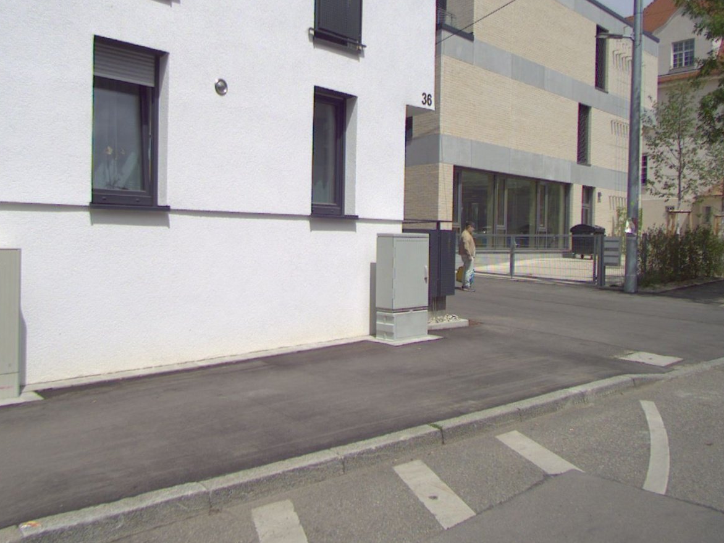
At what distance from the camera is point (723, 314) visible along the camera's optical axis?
1244 cm

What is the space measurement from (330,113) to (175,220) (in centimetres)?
314

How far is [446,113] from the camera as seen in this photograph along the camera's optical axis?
21.2m

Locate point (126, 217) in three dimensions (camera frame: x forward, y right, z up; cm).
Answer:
(579, -233, 52)

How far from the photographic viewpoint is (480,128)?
899 inches

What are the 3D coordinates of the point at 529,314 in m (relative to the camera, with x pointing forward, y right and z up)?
(11.61, 2.93, -0.73)

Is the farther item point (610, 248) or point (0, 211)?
point (610, 248)

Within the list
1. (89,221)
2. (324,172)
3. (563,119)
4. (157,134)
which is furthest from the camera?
(563,119)

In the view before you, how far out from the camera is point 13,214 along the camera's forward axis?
4987mm

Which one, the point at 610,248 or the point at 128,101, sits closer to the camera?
the point at 128,101

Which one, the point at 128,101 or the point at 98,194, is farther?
the point at 128,101

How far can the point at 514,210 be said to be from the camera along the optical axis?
30.9 meters

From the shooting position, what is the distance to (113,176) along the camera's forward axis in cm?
603

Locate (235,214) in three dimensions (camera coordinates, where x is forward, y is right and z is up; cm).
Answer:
(679, -143, 62)

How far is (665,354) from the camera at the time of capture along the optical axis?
851cm

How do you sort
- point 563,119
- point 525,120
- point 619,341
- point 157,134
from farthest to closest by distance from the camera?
point 563,119, point 525,120, point 619,341, point 157,134

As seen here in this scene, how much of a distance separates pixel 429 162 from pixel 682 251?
25.7 feet

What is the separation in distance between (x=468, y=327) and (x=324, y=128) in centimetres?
372

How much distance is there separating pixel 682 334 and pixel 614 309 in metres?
2.74

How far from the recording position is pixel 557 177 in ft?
91.2

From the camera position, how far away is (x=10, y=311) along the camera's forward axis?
15.6ft

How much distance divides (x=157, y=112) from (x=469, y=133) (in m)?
17.5

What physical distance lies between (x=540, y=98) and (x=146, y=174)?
22771 millimetres
